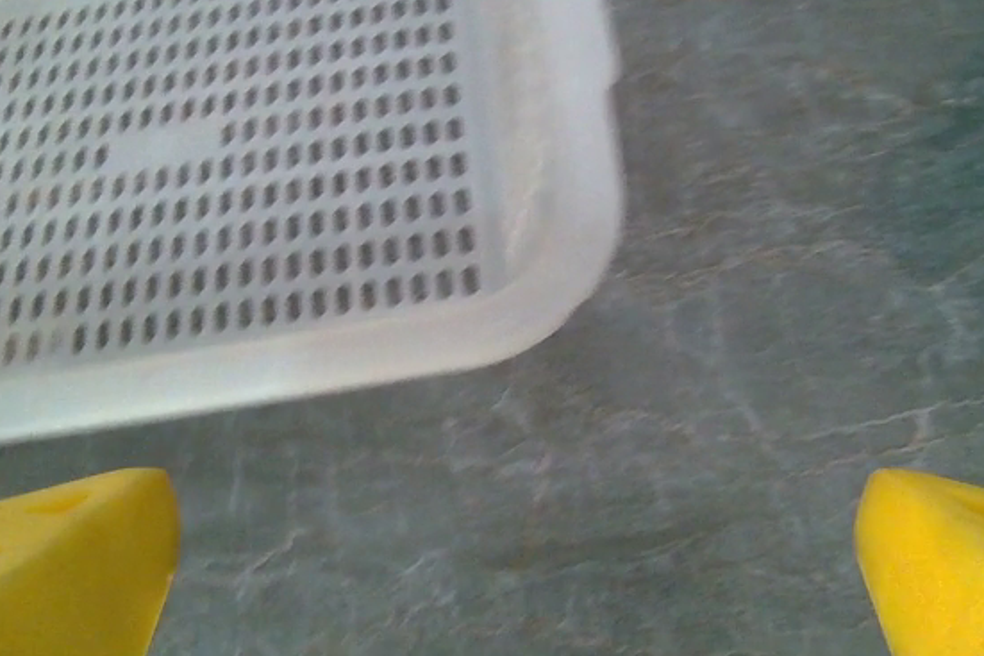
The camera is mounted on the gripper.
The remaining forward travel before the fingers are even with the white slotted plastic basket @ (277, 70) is 9.0 in.
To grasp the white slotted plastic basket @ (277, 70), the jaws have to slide left.
